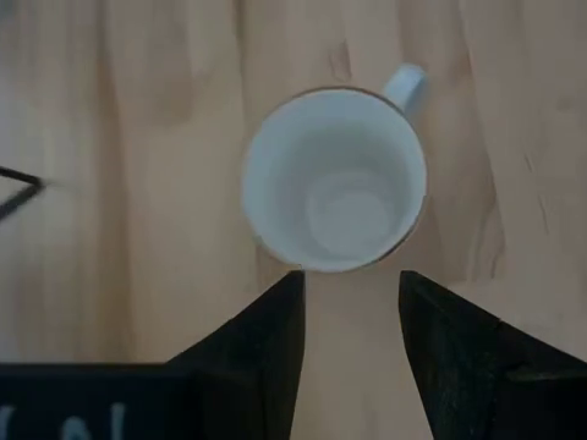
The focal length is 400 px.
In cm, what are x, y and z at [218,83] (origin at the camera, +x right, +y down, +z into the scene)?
(-6.5, -11.9, 35.3)

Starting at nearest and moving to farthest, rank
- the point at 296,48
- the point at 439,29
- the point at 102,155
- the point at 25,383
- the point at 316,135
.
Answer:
the point at 25,383, the point at 316,135, the point at 439,29, the point at 296,48, the point at 102,155

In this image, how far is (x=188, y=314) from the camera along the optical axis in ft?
1.077

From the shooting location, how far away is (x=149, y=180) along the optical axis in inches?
13.95

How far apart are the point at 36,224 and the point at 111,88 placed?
0.141 metres

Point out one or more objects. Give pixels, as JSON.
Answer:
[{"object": "mug", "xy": [333, 177]}]

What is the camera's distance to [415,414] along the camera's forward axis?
0.912 feet

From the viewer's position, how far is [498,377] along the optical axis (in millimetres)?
57

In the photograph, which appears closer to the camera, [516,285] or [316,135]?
[316,135]

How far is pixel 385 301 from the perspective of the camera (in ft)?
0.965

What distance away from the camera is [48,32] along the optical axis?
1.324 ft

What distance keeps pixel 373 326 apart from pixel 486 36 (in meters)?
0.246

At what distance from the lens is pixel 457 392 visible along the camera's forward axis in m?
0.070

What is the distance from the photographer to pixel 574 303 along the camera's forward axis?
264 millimetres

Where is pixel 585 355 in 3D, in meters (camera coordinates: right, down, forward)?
(0.203, 0.094, 0.258)

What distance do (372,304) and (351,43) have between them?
8.47 inches

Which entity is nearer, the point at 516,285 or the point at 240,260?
the point at 516,285

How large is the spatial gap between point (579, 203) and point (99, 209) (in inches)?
15.32
